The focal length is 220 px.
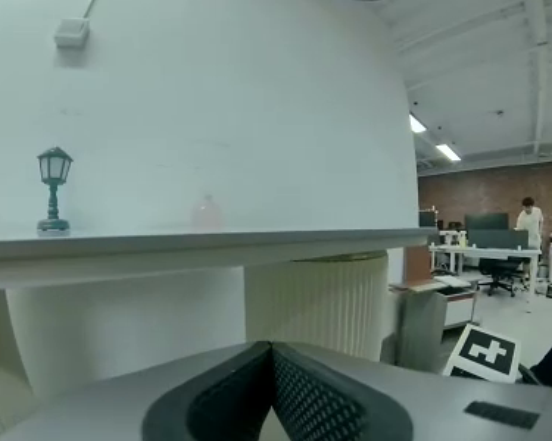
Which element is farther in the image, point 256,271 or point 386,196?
point 386,196

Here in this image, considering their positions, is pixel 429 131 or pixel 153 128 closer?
pixel 153 128

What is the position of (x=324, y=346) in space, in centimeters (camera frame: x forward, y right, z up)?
(30.6, 7.4, -19.2)

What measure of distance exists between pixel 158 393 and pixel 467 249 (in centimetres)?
331.9

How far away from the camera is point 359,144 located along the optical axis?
1039 millimetres

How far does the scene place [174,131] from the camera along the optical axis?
57.8 cm

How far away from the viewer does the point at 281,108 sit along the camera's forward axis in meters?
0.785

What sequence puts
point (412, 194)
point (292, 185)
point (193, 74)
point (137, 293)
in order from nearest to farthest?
point (137, 293) < point (193, 74) < point (292, 185) < point (412, 194)

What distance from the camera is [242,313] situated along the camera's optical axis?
0.691 m

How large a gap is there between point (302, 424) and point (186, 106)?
0.728m

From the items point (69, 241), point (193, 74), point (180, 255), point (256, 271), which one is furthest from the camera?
point (193, 74)

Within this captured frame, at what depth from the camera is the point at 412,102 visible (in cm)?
259.7

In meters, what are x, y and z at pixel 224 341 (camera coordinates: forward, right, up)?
(0.650, -0.167, -0.392)

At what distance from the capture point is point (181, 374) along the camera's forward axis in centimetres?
7.2

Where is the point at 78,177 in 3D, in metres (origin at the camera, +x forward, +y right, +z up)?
(0.442, -0.489, 0.113)

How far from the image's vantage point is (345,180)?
0.966m

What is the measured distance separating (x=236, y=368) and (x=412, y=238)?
0.307 metres

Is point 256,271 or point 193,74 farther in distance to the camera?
point 193,74

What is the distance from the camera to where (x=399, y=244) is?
0.282 metres

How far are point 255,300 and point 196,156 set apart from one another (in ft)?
1.487

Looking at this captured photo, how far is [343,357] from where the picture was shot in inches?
3.43

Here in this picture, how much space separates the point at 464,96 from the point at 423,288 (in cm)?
288.4

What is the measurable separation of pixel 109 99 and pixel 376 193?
3.847ft
